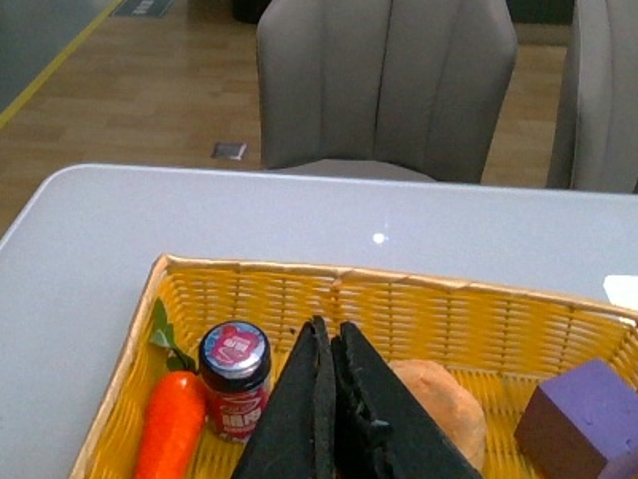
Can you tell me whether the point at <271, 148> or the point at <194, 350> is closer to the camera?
point at <194, 350>
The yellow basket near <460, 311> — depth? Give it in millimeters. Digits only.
506
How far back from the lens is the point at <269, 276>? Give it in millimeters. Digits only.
500
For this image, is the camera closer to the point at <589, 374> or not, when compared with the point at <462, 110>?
Yes
